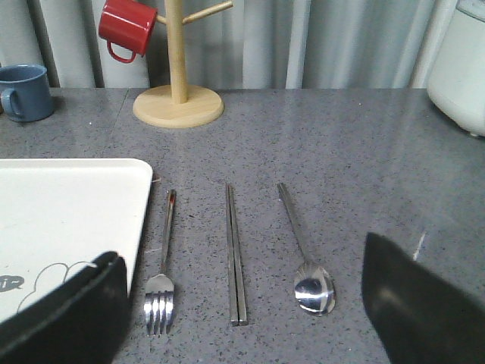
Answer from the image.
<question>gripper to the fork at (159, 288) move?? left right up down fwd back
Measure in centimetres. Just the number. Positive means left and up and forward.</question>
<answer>7.4, -13.7, 17.1</answer>
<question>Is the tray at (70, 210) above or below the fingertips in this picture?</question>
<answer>above</answer>
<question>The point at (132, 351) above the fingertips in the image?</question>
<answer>no</answer>
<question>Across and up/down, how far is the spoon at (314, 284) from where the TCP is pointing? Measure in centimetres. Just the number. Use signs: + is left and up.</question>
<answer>-6.3, -14.4</answer>
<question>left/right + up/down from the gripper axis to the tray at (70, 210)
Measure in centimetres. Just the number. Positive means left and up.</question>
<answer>19.2, -11.2</answer>
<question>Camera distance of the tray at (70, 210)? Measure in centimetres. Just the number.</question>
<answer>41.3</answer>
